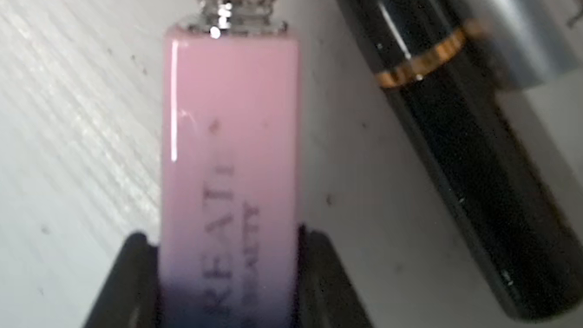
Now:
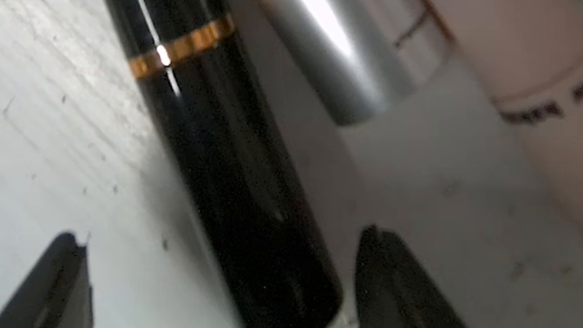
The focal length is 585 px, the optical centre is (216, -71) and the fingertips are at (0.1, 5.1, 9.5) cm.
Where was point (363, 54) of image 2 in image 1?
[539, 30]
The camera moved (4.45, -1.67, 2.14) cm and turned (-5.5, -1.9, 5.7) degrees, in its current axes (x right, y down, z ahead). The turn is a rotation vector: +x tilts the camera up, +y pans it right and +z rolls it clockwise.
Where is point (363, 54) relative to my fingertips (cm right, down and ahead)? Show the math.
Match in image 1: (539, 30)
Lens distortion: small
Without the rotation = (539, 30) rotated by (5.5, 1.9, -5.7) degrees = (567, -59)
Shift in x = 567 − 363 = 204 px
Pixels from centre = 567 − 216 = 351 px
Depth = (focal length × move right − pixels from centre × move ahead) ÷ shift = (585 × 4.45 − 351 × 2.14) ÷ 204 = (2603.25 − 751.14) ÷ 204 = 1852.11 ÷ 204 = 9.1 cm
Right of the camera = (x − centre x) × depth ÷ focal length = (363 − 216) × 9.1 ÷ 585 = 2.3 cm
Down from the camera = (y − centre y) × depth ÷ focal length = (54 − (-71)) × 9.1 ÷ 585 = 1.9 cm
Offset = (right, down, depth) − fingertips = (2.3, 1.9, 9.1) − (0.1, 5.1, 9.5) = (2.2, -3.2, -0.4) cm
Between the fingers? no
